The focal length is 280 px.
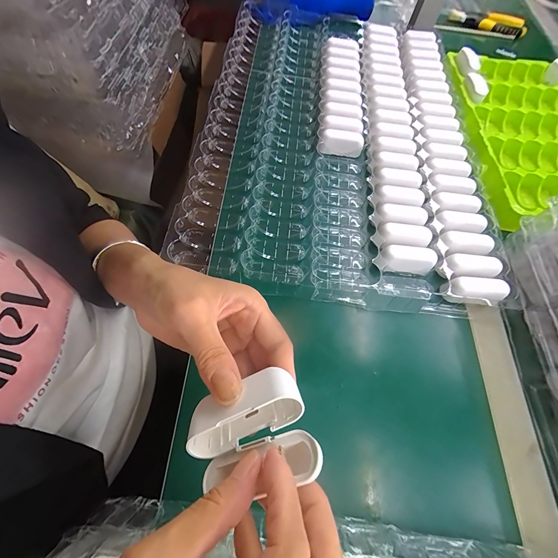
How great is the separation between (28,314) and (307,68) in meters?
0.553

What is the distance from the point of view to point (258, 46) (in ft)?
1.646

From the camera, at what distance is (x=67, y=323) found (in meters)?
0.239

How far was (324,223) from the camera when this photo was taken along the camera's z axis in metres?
0.349

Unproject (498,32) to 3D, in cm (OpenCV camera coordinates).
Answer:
(47.1, -53.0, 59.1)

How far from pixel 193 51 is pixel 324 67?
112.8 centimetres

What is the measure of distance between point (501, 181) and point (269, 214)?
1.049 feet

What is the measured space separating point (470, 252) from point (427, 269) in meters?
0.053

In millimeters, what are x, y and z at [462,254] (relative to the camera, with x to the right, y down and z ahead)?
(208, -28, 314)

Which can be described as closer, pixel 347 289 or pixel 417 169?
pixel 347 289

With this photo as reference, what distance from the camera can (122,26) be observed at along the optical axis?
2.120ft

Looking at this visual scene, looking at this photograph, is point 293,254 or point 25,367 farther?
point 293,254

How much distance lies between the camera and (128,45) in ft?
2.259

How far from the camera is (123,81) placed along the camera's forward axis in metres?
0.702

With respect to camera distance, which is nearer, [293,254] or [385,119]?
[293,254]

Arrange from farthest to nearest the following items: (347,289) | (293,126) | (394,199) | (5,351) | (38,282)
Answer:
(293,126), (394,199), (347,289), (38,282), (5,351)

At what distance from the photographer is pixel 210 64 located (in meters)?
1.003

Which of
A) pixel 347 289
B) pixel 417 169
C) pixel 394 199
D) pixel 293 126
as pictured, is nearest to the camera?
pixel 347 289

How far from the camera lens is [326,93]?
422 millimetres

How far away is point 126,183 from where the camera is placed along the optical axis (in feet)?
3.154

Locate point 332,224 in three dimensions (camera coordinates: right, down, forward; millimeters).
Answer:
(67, -70, 349)

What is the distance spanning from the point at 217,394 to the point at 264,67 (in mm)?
539

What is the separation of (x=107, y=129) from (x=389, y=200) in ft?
2.632
